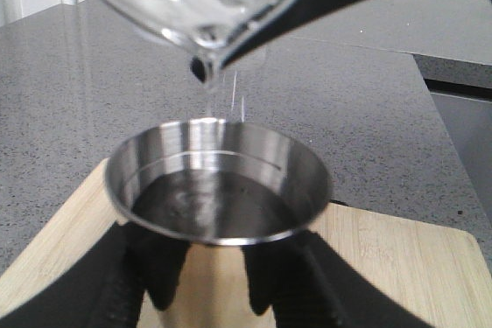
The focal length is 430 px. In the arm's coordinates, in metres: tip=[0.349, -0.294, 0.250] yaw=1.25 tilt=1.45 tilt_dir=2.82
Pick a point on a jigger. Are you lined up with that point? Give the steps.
Jigger: at (216, 195)
Where the gripper would land if it went straight down: (210, 235)
Gap right in the image ≈ 0.000 m
Gap up in the image ≈ 0.000 m
Image right, in the arm's axes = (cos(yaw), sin(yaw)) = (cos(1.25), sin(1.25)) = (0.315, 0.949)
Image up, in the arm's axes = (-sin(yaw), cos(yaw)) = (-0.949, 0.315)
Move = gap right * image right + gap up * image up = 0.000 * (0.315, 0.949) + 0.000 * (-0.949, 0.315) = (0.000, 0.000) m
Goal = tip + move = (0.349, -0.294) + (0.000, 0.000) = (0.349, -0.294) m
Distance to move = sqrt(0.000^2 + 0.000^2) = 0.000 m
Lined up (within 0.02 m)? 0.000 < 0.02, so yes
